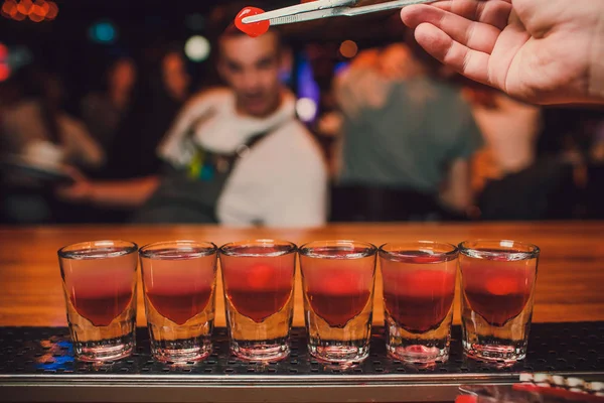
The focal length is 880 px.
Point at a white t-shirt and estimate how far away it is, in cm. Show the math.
Pixel: (263, 168)
Edge pixels: (182, 112), (325, 211)
Span in the image = √((325 - 182)² + (211 - 112)²) = 174 px
Physical span ≈ 45.1 cm
Depth = focal length × physical span / span in the image = 880 × 45.1 / 174 = 228.1 cm
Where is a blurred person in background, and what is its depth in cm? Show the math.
Pixel: (403, 140)
Edge pixels: (389, 45), (413, 219)
Span in the image = √((413 - 389)² + (219 - 45)²) = 176 px
Physical span ≈ 54.6 cm
Depth = focal length × physical span / span in the image = 880 × 54.6 / 176 = 273.0 cm
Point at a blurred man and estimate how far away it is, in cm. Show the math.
Pixel: (232, 152)
Edge pixels: (137, 219), (294, 108)
Span in the image = √((294 - 137)² + (219 - 108)²) = 192 px
Physical span ≈ 50.6 cm
Depth = focal length × physical span / span in the image = 880 × 50.6 / 192 = 231.9 cm
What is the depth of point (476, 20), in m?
1.43
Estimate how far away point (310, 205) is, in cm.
226.2
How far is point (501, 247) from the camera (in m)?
1.38
